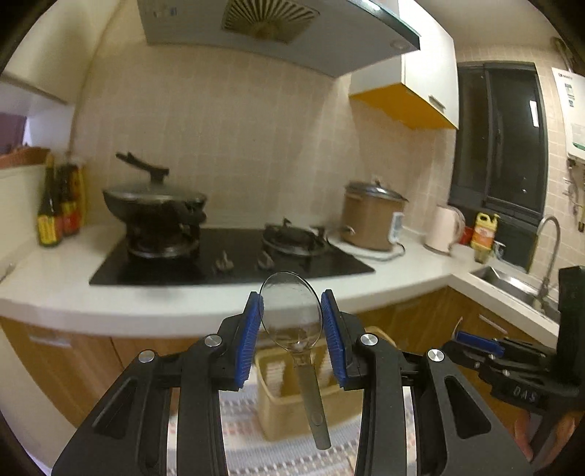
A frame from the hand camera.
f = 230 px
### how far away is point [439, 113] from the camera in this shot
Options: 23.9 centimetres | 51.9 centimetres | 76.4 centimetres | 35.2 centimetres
76.4 centimetres

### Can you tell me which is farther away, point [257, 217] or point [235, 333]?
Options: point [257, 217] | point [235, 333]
point [257, 217]

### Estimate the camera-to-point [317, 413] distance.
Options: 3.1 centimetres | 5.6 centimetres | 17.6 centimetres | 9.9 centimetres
9.9 centimetres

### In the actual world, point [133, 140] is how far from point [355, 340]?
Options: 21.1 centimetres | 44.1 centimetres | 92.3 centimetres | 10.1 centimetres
92.3 centimetres

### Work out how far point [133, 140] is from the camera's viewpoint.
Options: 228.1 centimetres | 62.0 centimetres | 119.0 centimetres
62.0 centimetres

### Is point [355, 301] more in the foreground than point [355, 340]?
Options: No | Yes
No

